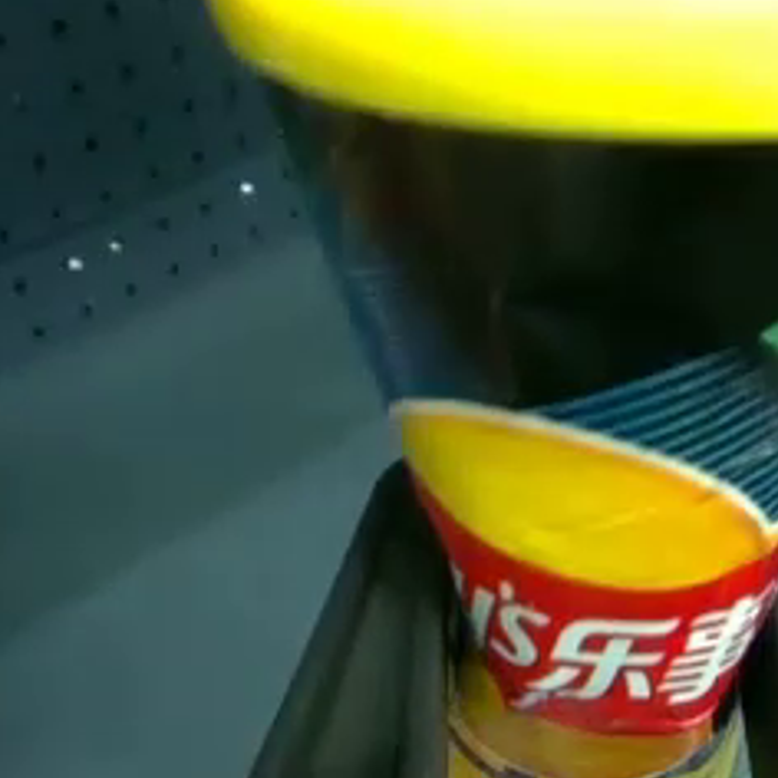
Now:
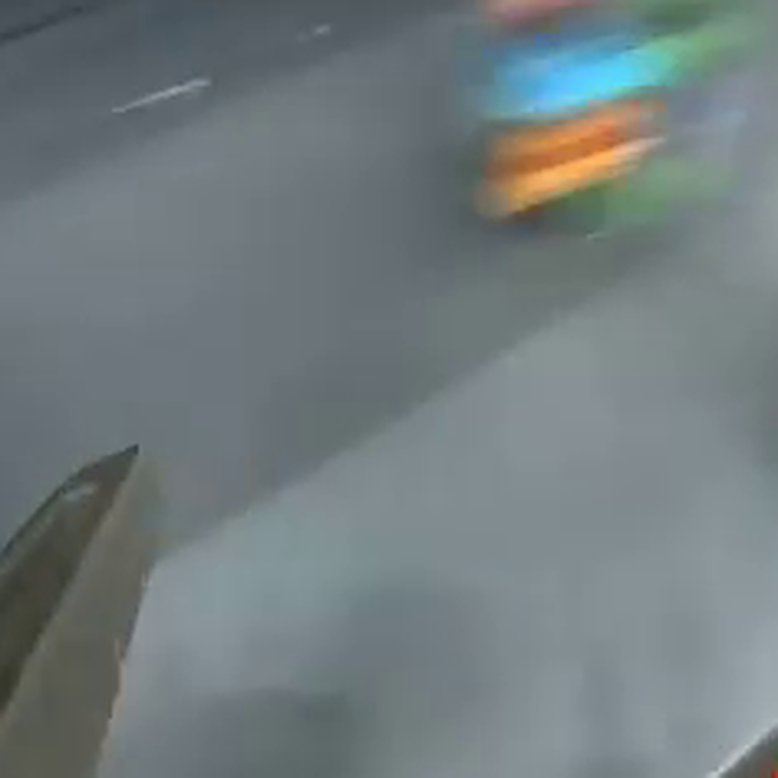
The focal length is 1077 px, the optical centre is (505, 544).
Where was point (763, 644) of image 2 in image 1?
hidden
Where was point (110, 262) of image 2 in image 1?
[105, 391]
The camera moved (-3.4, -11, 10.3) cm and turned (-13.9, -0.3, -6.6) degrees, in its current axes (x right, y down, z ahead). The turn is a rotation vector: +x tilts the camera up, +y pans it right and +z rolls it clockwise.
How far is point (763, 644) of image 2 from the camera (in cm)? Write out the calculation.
Same point in image 1: hidden, so can't triangulate
Depth by eye ≈ 28.3 cm
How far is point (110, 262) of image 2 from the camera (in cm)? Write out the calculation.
Same point in image 1: (105, 391)
Lens distortion: small
With the camera's turn undone = (105, 391) rotated by (13.9, 0.3, 6.6) degrees = (120, 61)
Parallax in y = 61 - 262 = -201 px
Pixels from centre = 61 - 544 = -483 px
Depth = (focal length * move down - pixels from centre * move ahead) / parallax = (1077 * (-11) - (-483) * 10.3) / (-201) = (-11847 - (-4974.9)) / (-201) = -6872.1 / (-201) = 34.2 cm
